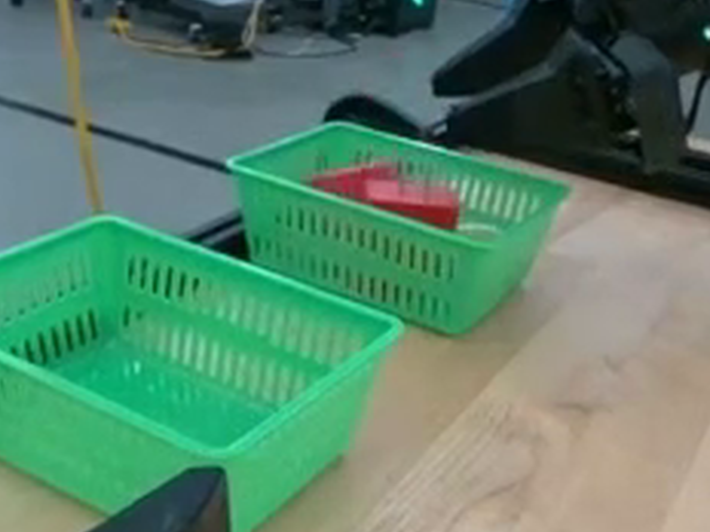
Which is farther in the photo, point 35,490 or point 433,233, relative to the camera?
point 433,233

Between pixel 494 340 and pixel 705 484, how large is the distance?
0.424ft

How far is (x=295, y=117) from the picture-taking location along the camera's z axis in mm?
3642

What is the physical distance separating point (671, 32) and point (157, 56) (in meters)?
3.951

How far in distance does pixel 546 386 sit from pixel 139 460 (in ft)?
0.682

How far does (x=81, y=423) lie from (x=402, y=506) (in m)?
0.121

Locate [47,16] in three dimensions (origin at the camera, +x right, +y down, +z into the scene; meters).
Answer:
(-1.393, -1.126, 4.601)

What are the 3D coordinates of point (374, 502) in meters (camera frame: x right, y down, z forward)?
(0.007, 0.087, 0.357)

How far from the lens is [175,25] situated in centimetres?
463.2

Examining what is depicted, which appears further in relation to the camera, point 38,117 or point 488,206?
point 38,117

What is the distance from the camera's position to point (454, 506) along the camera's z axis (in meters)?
0.361

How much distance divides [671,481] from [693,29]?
225mm

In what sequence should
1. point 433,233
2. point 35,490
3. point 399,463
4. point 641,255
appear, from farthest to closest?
point 641,255 → point 433,233 → point 399,463 → point 35,490

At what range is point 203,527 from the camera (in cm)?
9.2

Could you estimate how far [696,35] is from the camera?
19.04 inches

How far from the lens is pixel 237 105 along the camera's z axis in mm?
3694

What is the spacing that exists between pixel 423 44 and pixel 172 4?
1.200 meters

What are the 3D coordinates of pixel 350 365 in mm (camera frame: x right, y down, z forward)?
(-1, 34, 340)

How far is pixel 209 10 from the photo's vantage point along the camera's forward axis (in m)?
4.380

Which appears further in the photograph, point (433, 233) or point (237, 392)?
point (433, 233)

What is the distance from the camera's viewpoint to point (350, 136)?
1.887 feet

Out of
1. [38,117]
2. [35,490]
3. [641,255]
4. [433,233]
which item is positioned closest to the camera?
[35,490]

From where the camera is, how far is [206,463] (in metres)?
0.286
